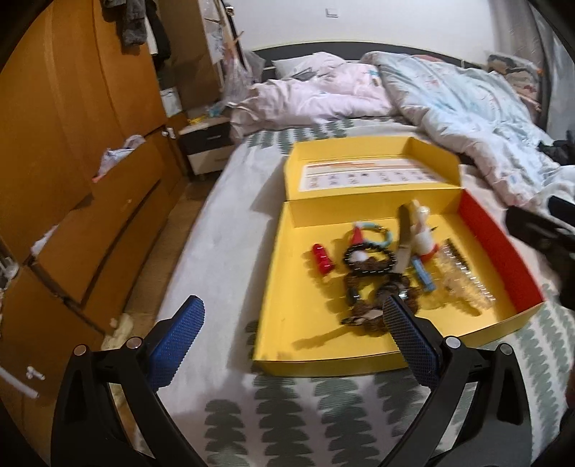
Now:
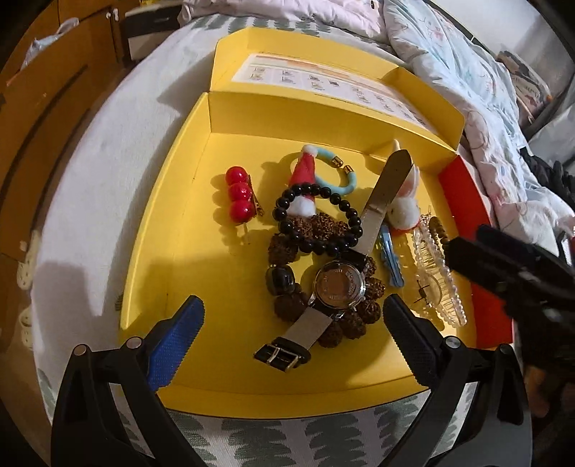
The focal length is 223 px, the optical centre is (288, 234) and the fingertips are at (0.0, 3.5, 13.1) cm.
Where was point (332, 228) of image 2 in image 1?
[378, 263]
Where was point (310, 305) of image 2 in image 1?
[373, 309]
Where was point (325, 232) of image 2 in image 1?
[374, 266]
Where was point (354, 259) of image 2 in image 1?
[396, 279]
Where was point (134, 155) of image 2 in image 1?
[245, 245]
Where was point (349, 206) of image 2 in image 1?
[387, 250]
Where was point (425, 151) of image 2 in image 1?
[439, 198]
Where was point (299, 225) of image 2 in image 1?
[357, 265]
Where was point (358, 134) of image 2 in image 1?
[387, 204]
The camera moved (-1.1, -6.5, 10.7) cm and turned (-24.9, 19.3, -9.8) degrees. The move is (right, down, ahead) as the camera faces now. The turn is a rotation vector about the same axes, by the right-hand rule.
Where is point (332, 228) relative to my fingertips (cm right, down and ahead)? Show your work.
In image 1: (378, 263)
Lens distortion: too large to triangulate
Depth by eye ≈ 15.8 cm
Right of the camera = (x - centre x) · depth / focal length = (332 - 288) · 15.8 / 223 = 3.1 cm
Down from the camera = (y - centre y) · depth / focal length = (228 - 234) · 15.8 / 223 = -0.4 cm
Offset = (right, down, depth) - fingertips = (3.1, -0.4, 15.8) - (0.0, 3.5, 13.1) = (3.1, -3.9, 2.7) cm
Between the fingers? no
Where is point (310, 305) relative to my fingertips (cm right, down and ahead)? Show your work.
In image 1: (373, 309)
Lens distortion: too large to triangulate
Depth by eye ≈ 14.9 cm
Right of the camera ≈ 1.5 cm
Down from the camera ≈ 5.0 cm
Offset = (right, down, depth) - fingertips = (1.5, 5.0, 14.9) - (0.0, 3.5, 13.1) = (1.5, 1.5, 1.8) cm
Between the fingers? no
